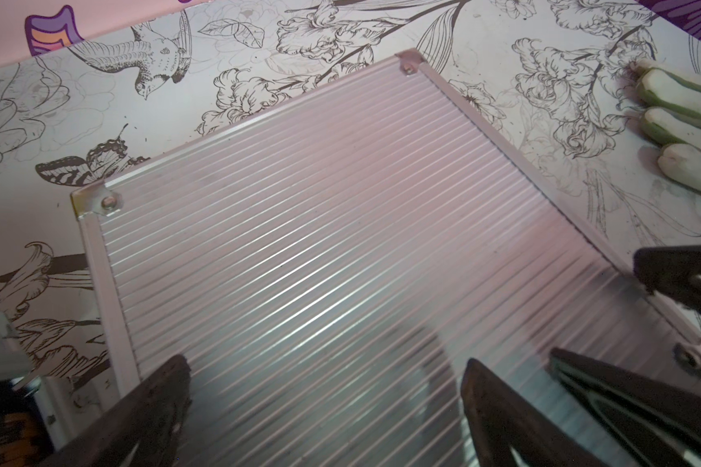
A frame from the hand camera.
[request] Fingertips to the silver ribbed-aluminium case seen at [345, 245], what's the distance?
[reply] Straight-line range from the fingertips to the silver ribbed-aluminium case: 4.8 centimetres.
